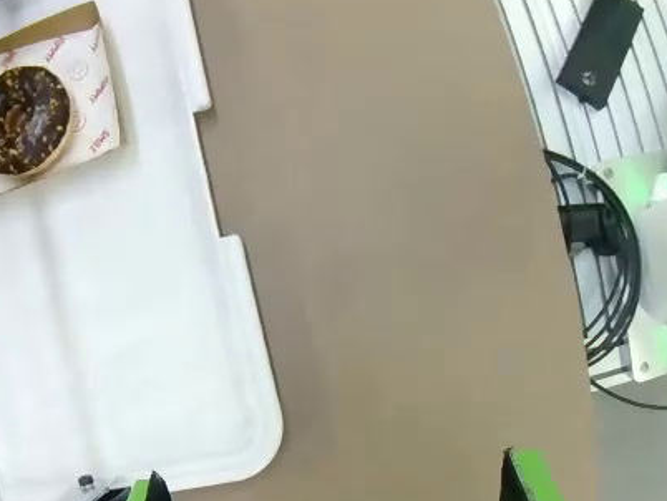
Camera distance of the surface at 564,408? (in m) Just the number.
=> 0.453
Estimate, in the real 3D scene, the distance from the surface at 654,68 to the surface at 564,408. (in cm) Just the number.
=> 41.6
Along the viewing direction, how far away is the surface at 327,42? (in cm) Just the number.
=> 46.4
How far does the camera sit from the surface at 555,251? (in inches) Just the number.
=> 18.1
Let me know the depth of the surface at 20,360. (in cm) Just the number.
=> 44.6
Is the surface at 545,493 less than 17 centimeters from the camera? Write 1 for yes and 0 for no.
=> 1
